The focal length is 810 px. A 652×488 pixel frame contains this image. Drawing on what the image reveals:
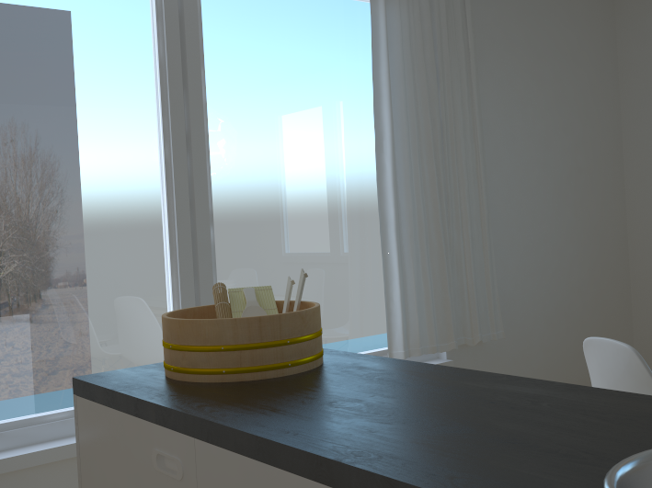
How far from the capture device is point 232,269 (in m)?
3.52

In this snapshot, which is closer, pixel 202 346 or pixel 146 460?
pixel 146 460

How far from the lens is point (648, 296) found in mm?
5093

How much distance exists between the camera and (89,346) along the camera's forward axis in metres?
3.14

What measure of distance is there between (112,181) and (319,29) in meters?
1.27

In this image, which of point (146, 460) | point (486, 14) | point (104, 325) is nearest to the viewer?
point (146, 460)

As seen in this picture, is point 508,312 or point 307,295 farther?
point 508,312

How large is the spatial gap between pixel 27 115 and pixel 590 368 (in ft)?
7.05

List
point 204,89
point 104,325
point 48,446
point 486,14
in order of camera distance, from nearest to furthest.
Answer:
point 48,446 < point 104,325 < point 204,89 < point 486,14

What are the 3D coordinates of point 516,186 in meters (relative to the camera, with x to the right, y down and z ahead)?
(1.07, -0.32, 4.52)

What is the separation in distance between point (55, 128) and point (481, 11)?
2.41m

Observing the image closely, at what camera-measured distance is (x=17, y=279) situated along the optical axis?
2.98m

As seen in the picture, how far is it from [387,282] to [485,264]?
2.19 feet

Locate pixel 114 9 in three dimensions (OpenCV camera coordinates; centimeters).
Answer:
(-83, -92, 321)

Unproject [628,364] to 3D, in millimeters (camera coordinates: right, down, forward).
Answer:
(847, 337, 2264)

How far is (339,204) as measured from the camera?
3880 millimetres

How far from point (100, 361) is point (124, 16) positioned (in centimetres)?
136

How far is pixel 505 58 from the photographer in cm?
448

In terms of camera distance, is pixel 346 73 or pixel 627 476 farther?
pixel 346 73

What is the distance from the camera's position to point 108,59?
319 cm

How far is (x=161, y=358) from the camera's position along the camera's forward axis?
10.9 feet

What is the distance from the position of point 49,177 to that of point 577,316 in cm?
317

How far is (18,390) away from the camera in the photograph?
117 inches
